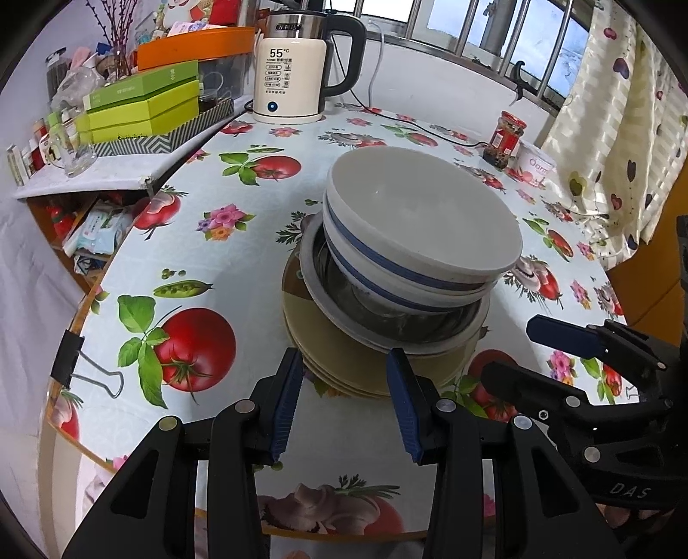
(1) Tell me the distance from the viewpoint to the spot at (171, 363).
Solution: approximately 158 millimeters
(2) Taking 350 millimeters as the threshold, is the spot at (476, 328) beyond it from the camera? (yes/no)
Solution: no
(3) I'd like the distance from the camera to the spot at (428, 128).
Solution: approximately 549 millimeters
(4) Say the depth of the spot at (419, 470).
Solution: approximately 142 millimeters
